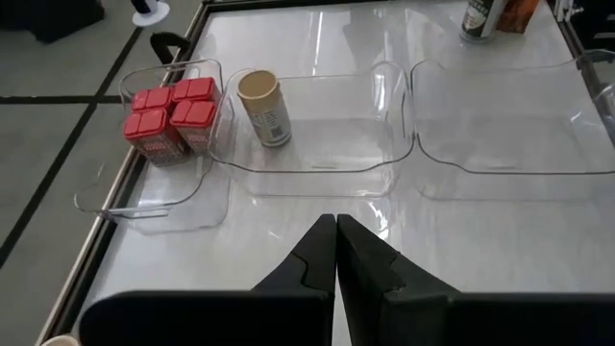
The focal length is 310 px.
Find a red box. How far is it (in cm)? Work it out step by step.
Position in the image: (193, 116)
Edges: (171, 120), (211, 129)
Apparent size = sqrt((211 - 171)^2 + (129 - 120)^2) = 41 px
Physical size: about 6.0 cm
Depth = focal length * physical size / apparent size = 310 * 6.0 / 41 = 45.4 cm
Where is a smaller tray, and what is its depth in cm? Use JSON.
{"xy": [176, 185], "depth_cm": 50.2}
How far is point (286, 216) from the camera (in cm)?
44.9
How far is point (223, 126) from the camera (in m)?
0.464
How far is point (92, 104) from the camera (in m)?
2.038
